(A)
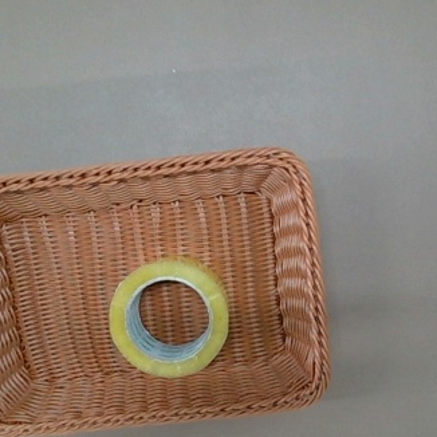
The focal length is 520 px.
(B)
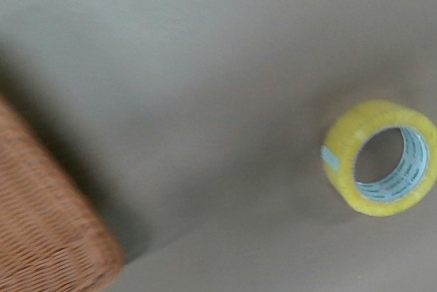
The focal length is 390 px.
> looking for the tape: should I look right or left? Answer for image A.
left
